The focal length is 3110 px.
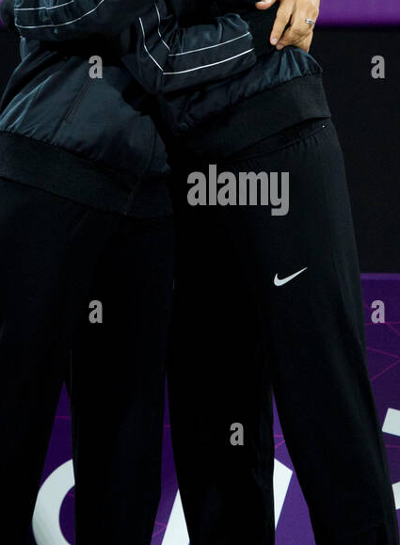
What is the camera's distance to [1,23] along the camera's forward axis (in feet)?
23.2

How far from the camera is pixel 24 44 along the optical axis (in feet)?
16.9

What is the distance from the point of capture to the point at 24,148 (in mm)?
4849

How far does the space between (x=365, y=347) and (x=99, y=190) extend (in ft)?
2.22

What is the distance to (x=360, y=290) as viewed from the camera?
4.95 metres

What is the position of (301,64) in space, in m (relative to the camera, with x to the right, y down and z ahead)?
(0.16, -0.33, 4.92)

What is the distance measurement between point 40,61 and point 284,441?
2.70 ft

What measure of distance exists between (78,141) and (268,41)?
0.34 m

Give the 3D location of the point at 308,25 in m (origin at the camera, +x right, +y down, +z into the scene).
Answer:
(0.17, -0.39, 4.89)

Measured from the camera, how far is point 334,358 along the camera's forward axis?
4.71 metres

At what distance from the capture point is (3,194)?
191 inches

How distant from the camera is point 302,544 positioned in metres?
5.69

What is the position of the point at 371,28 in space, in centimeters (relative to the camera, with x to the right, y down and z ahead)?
(39, -55, 702)

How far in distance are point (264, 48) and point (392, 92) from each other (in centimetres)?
219

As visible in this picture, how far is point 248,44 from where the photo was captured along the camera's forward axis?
475 cm

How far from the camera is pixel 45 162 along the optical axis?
4.82 m
